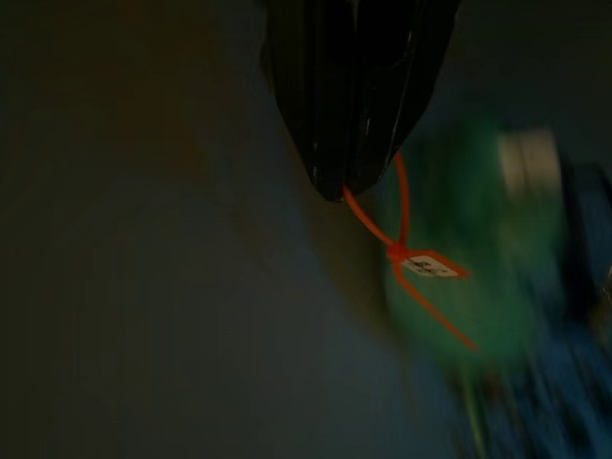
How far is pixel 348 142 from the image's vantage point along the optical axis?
81 mm

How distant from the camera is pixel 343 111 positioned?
0.073 m

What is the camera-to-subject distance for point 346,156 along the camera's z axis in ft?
0.277

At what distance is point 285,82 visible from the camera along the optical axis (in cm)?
7.3

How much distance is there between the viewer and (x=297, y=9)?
0.200 feet

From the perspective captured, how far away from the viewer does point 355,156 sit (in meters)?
0.087

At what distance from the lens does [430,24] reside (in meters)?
0.063

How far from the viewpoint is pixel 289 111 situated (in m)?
0.076

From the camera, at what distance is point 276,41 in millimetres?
67
